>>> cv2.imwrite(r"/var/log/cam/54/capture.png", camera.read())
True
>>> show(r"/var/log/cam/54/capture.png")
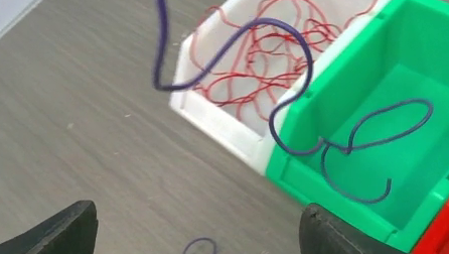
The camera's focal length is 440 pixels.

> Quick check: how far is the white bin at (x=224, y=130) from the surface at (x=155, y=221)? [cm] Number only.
10.5
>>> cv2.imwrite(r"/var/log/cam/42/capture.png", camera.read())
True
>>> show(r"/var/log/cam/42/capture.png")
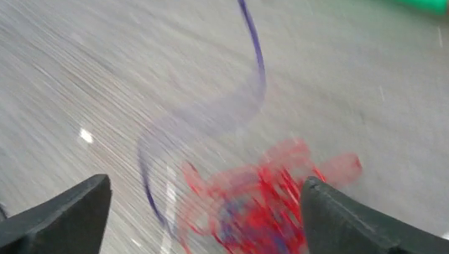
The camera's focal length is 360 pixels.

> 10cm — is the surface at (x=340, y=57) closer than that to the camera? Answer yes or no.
no
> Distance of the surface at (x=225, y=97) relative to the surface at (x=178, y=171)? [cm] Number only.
6.7
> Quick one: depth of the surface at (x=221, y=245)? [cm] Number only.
23.8
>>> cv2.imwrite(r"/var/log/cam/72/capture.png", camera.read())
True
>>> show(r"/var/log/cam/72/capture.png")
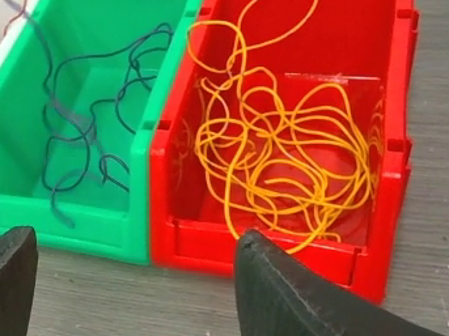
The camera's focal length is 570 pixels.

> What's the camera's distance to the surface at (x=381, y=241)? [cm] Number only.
27.0
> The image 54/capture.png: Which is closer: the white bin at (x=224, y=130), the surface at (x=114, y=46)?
white bin at (x=224, y=130)
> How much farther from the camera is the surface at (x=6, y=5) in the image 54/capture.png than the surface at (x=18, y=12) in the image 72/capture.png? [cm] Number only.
27.7
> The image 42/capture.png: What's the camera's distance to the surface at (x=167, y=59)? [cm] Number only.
32.2
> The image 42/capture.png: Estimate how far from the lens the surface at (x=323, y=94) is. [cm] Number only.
25.7
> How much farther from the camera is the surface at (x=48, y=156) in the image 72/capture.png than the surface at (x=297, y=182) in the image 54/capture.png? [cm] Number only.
6.1
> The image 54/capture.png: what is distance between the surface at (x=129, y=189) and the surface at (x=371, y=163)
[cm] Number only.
22.2
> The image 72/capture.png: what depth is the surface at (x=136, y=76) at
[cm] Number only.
43.2
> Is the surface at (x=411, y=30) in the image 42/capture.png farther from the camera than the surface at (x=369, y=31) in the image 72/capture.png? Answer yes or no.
no
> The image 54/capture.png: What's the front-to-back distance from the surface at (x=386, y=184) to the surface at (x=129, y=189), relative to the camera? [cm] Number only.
6.0
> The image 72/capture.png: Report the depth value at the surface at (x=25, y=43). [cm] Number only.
35.9
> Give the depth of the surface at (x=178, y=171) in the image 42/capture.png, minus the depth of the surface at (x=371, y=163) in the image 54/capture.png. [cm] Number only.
-9.5
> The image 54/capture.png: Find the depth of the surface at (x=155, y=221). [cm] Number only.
39.0
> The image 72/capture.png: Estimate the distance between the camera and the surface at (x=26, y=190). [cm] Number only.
37.5
